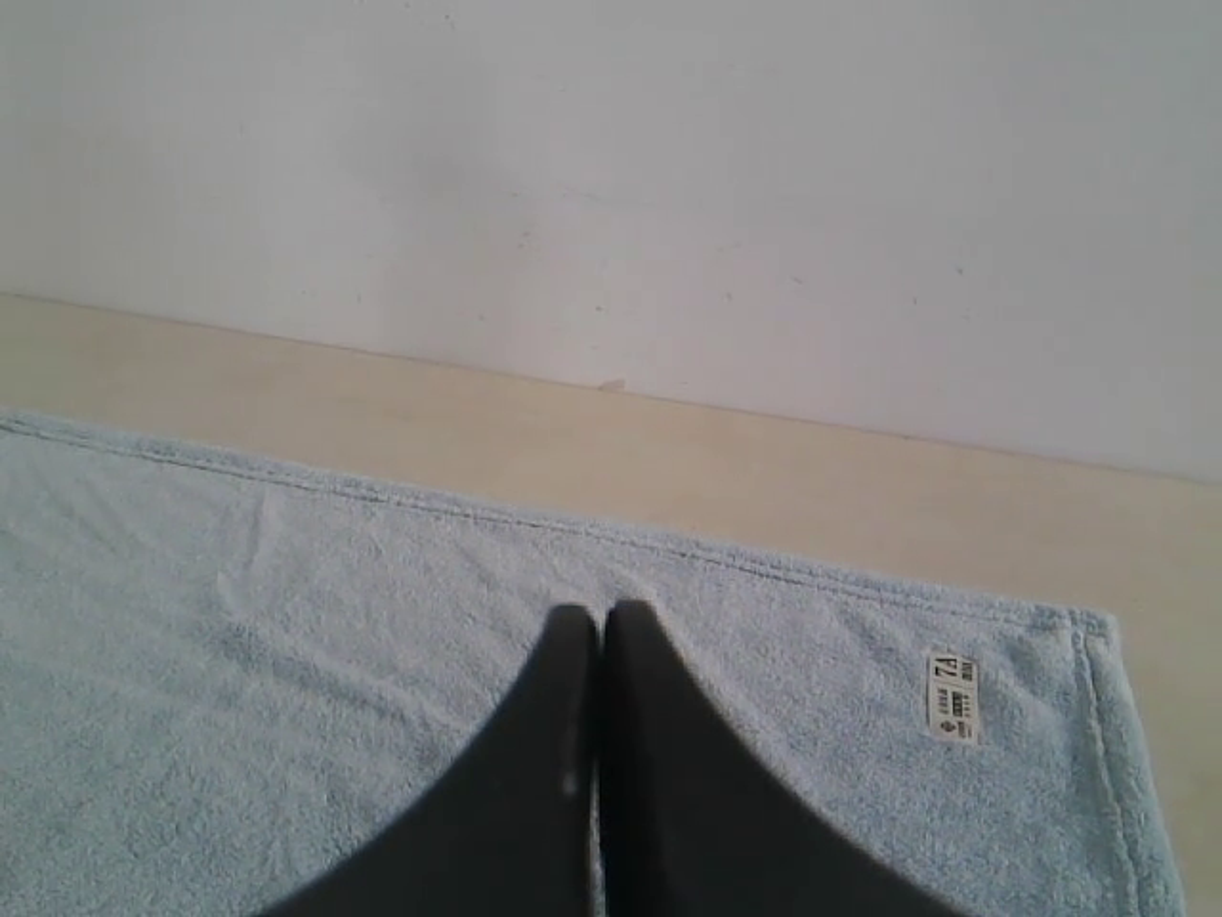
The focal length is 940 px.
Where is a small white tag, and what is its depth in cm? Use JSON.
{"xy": [951, 682], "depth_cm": 43.3}
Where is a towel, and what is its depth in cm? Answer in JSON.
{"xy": [252, 648], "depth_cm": 44.0}
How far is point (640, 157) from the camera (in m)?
0.604
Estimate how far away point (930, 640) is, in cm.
45.8
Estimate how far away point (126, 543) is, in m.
0.510
